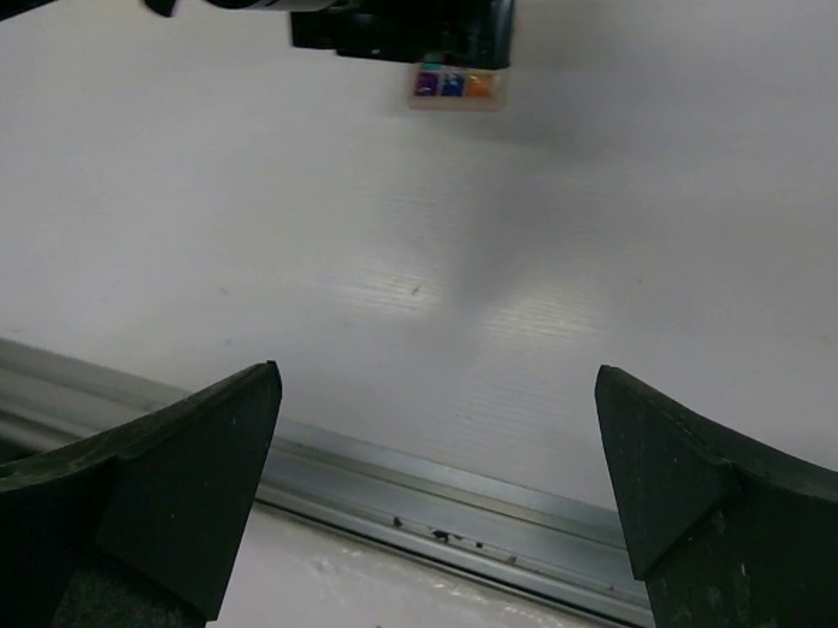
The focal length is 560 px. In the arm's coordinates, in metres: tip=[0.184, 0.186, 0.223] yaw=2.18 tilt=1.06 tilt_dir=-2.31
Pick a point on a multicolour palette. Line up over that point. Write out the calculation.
Multicolour palette: at (438, 87)
Going straight down, the gripper lands at: (577, 388)
Gap right in the image ~ -0.087 m
Gap up in the image ~ 0.209 m
Image right, in the arm's axes = (cos(yaw), sin(yaw)) = (cos(2.18), sin(2.18)) = (-0.572, 0.820)
Image up, in the arm's axes = (-sin(yaw), cos(yaw)) = (-0.820, -0.572)
Move = gap right * image right + gap up * image up = -0.087 * (-0.572, 0.820) + 0.209 * (-0.820, -0.572) = (-0.122, -0.191) m
New position = tip + move = (0.184, 0.186) + (-0.122, -0.191) = (0.062, -0.005) m
Length of the move = sqrt((-0.122)**2 + (-0.191)**2) = 0.227 m
Already lined up (within 0.02 m)? 0.227 >= 0.02, so no
